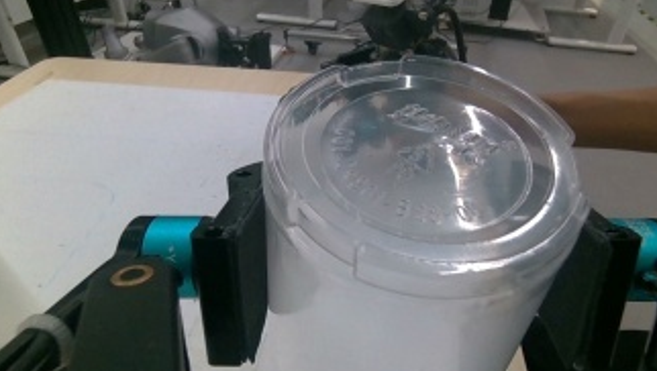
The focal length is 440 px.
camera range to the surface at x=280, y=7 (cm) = 298.0
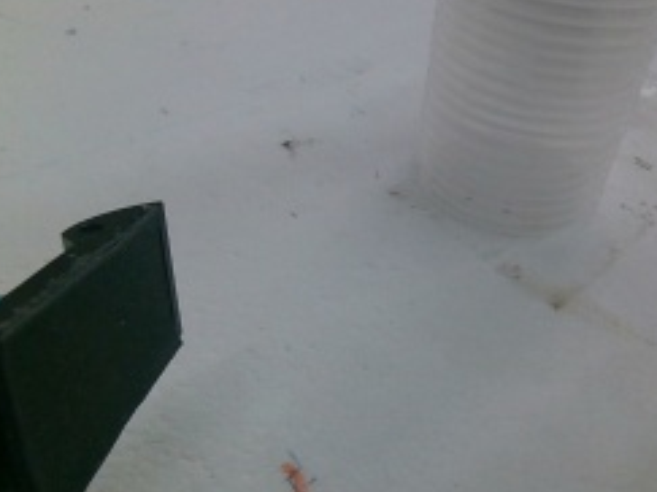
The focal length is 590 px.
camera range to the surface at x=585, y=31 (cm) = 15.1
